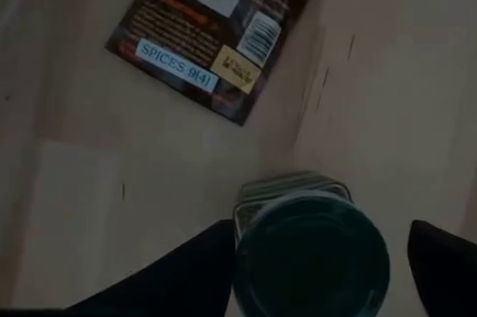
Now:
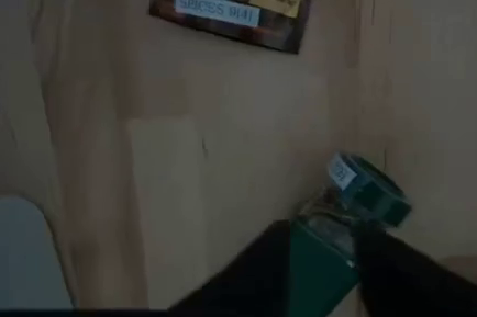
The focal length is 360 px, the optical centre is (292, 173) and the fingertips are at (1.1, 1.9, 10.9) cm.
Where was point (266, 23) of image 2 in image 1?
[220, 91]
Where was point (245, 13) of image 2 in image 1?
[204, 77]
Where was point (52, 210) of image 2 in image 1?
out of view
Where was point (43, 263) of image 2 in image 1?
out of view
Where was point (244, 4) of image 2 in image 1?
[205, 70]
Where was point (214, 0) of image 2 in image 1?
[177, 57]
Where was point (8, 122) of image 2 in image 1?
out of view
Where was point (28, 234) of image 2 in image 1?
out of view
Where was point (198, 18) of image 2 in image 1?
[156, 68]
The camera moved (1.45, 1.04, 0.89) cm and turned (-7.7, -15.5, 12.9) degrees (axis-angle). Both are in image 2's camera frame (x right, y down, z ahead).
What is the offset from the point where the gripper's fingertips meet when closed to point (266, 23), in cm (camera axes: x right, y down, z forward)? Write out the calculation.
In image 1: (220, 91)
Lens distortion: small
Corrected for the turn = (220, 91) rotated by (7.7, 15.5, -12.9) degrees = (295, 49)
Shift in x = 295 - 266 = 29 px
Pixels from centre = 295 - 292 = 3 px
Depth = (focal length × move right - pixels from centre × move ahead) / shift = (360 × 1.45 - 3 × 0.89) / 29 = (522 - 2.67) / 29 = 519.33 / 29 = 17.9 cm
Right of the camera = (x - centre x) × depth / focal length = (266 - 292) × 17.9 / 360 = -1.3 cm
Down from the camera = (y - centre y) × depth / focal length = (23 - 173) × 17.9 / 360 = -7.5 cm
Offset = (right, down, depth) - fingertips = (-1.3, -7.5, 17.9) - (1.1, 1.9, 10.9) = (-2.4, -9.4, 7.0) cm
Between the fingers? no
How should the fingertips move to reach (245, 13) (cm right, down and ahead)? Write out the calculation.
In image 1: (204, 77)
Lens distortion: small
Corrected for the turn = (204, 77) rotated by (7.7, 15.5, -12.9) degrees = (276, 39)
Shift in x = 276 - 245 = 31 px
Pixels from centre = 276 - 292 = -16 px
Depth = (focal length × move right - pixels from centre × move ahead) / shift = (360 × 1.45 - (-16) × 0.89) / 31 = (522 - (-14.24)) / 31 = 536.24 / 31 = 17.3 cm
Right of the camera = (x - centre x) × depth / focal length = (245 - 292) × 17.3 / 360 = -2.3 cm
Down from the camera = (y - centre y) × depth / focal length = (13 - 173) × 17.3 / 360 = -7.7 cm
Offset = (right, down, depth) - fingertips = (-2.3, -7.7, 17.3) - (1.1, 1.9, 10.9) = (-3.4, -9.6, 6.4) cm
Between the fingers? no
